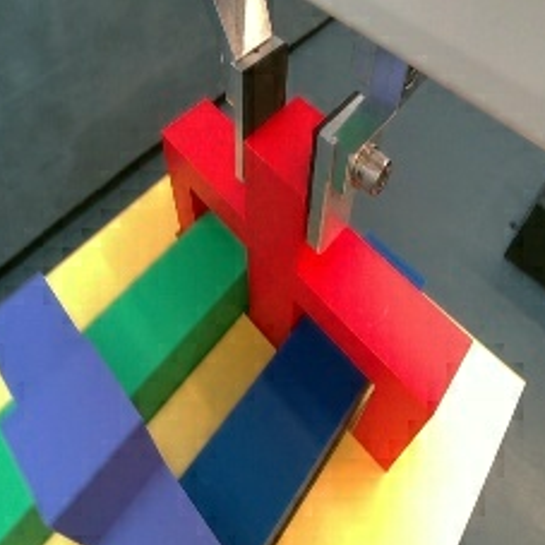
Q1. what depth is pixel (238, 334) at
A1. 8.1 inches

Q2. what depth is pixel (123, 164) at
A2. 12.8 inches

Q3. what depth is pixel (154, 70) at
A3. 13.2 inches

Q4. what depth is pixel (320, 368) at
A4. 6.7 inches

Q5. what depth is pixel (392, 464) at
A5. 6.6 inches

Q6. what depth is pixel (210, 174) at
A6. 7.0 inches

